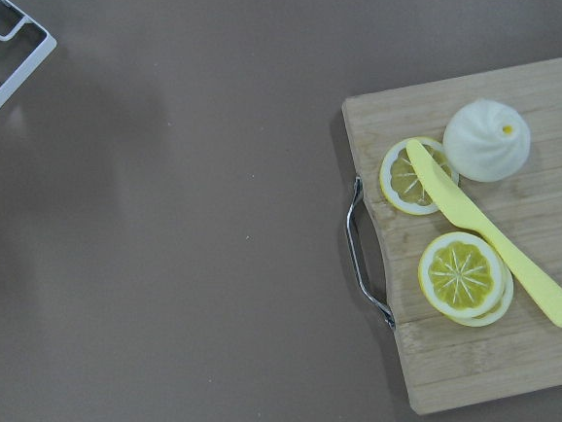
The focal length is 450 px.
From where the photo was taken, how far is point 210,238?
0.347 m

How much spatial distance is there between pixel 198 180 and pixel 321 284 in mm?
124

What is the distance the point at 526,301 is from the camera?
332 mm

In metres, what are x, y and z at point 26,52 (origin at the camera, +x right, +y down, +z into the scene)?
(-0.206, -0.129, 0.359)

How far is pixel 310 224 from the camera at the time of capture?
35.0 centimetres

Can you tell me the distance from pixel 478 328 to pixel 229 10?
314 mm

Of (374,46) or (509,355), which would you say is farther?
(374,46)

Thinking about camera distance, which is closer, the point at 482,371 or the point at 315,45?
the point at 482,371

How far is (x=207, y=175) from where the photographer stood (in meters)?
0.353

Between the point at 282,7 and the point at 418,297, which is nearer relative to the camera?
the point at 418,297

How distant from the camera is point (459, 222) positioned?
328mm

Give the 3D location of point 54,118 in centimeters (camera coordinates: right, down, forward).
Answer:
(-18.1, -7.4, 35.6)

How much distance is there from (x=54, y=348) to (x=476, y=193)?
33.5 centimetres

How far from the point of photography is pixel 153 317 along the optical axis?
13.31 inches

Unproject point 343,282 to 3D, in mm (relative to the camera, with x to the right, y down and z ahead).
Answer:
(47, 54, 345)

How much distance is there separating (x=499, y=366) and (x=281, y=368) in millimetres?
155

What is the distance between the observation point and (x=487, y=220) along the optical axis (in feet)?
1.077

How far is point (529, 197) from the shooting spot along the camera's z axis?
34.2cm

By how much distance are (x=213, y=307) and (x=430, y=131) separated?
21.2 centimetres

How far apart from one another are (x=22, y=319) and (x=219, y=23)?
278 mm

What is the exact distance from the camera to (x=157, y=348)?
1.099ft
